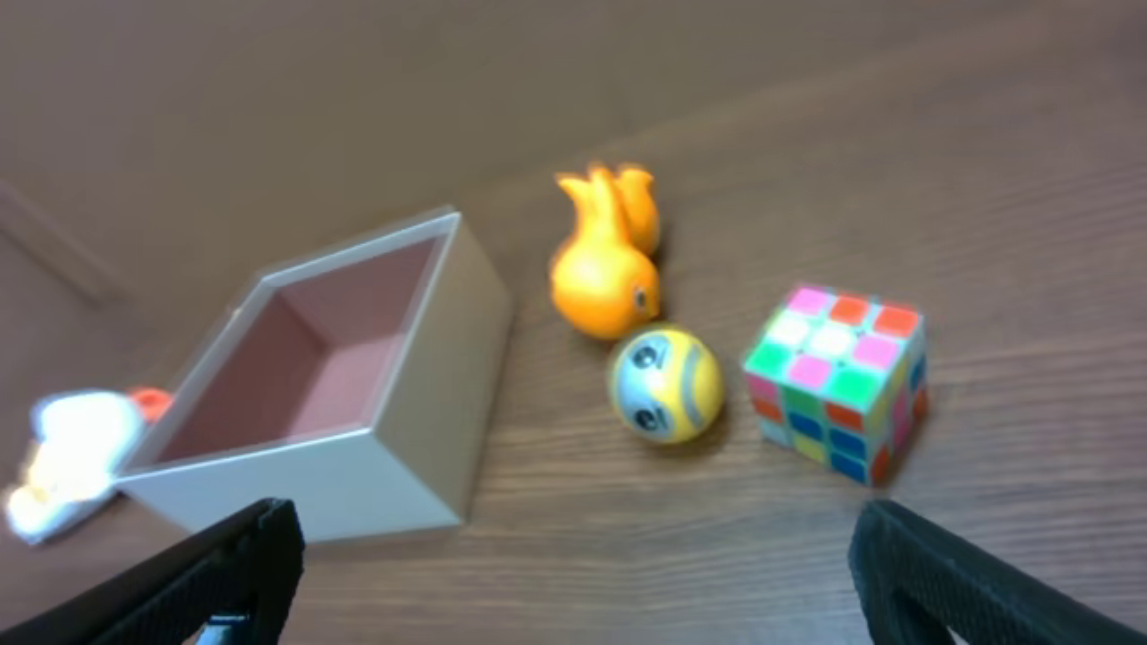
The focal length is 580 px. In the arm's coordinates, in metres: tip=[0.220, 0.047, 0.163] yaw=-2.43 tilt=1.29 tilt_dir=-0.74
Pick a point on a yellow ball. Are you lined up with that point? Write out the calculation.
Yellow ball: at (667, 387)
Spot straight below the gripper: below the image
Error right in the image ≈ -0.002 m
Error up in the image ≈ 0.138 m
Image right, in the arm's axes = (cos(yaw), sin(yaw)) = (cos(-2.43), sin(-2.43)) = (-0.757, -0.653)
Image up, in the arm's axes = (-sin(yaw), cos(yaw)) = (0.653, -0.757)
Move = error right * image right + error up * image up = -0.002 * (-0.757, -0.653) + 0.138 * (0.653, -0.757) = (0.092, -0.103) m
Target = tip + move = (0.220, 0.047) + (0.092, -0.103) = (0.312, -0.056) m
Distance to move = sqrt(0.092^2 + (-0.103)^2) = 0.138 m
Lined up (within 0.02 m)? 0.138 >= 0.02, so no
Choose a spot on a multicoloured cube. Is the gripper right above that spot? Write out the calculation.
Multicoloured cube: at (834, 361)
Spot straight below the gripper: below the image
Error right in the image ≈ 0.070 m
Error up in the image ≈ 0.123 m
Image right, in the arm's axes = (cos(yaw), sin(yaw)) = (cos(-2.43), sin(-2.43)) = (-0.757, -0.653)
Image up, in the arm's axes = (-sin(yaw), cos(yaw)) = (0.653, -0.757)
Move = error right * image right + error up * image up = 0.070 * (-0.757, -0.653) + 0.123 * (0.653, -0.757) = (0.027, -0.139) m
Target = tip + move = (0.220, 0.047) + (0.027, -0.139) = (0.247, -0.092) m
Distance to move = sqrt(0.027^2 + (-0.139)^2) = 0.142 m
Lined up (within 0.02 m)? 0.142 >= 0.02, so no
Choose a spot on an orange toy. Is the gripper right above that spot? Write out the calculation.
Orange toy: at (603, 271)
Spot straight below the gripper: below the image
Error right in the image ≈ -0.030 m
Error up in the image ≈ 0.238 m
Image right, in the arm's axes = (cos(yaw), sin(yaw)) = (cos(-2.43), sin(-2.43)) = (-0.757, -0.653)
Image up, in the arm's axes = (-sin(yaw), cos(yaw)) = (0.653, -0.757)
Move = error right * image right + error up * image up = -0.030 * (-0.757, -0.653) + 0.238 * (0.653, -0.757) = (0.178, -0.161) m
Target = tip + move = (0.220, 0.047) + (0.178, -0.161) = (0.398, -0.114) m
Distance to move = sqrt(0.178^2 + (-0.161)^2) = 0.240 m
Lined up (within 0.02 m)? 0.240 >= 0.02, so no
